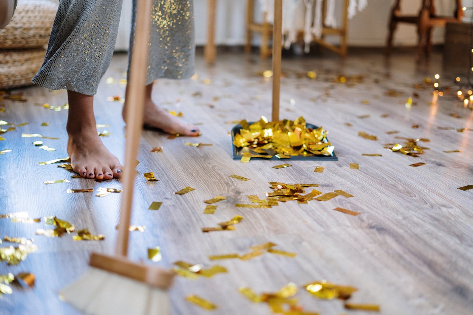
Input: Tell me the actual length of the gold foil strip seen at (362, 307). Measure in centimeters. Leave out the unit.
Output: 6
